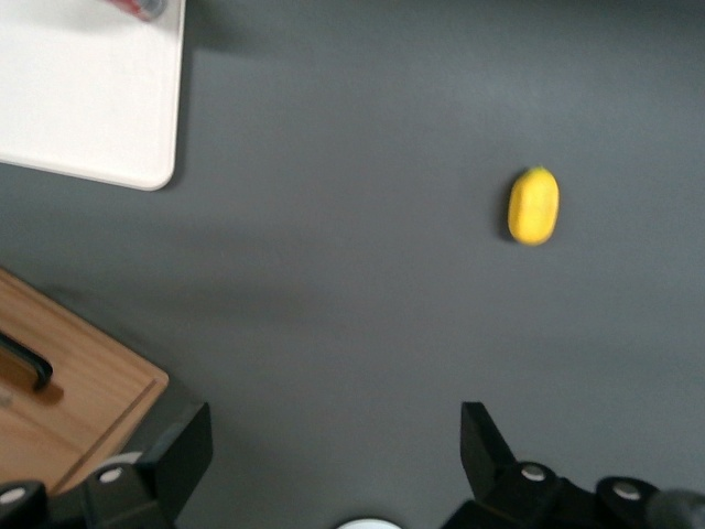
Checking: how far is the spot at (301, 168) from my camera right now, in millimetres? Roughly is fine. 497 mm.
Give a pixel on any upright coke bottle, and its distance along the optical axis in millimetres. Not in this picture.
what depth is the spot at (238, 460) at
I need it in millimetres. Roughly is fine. 618 mm.
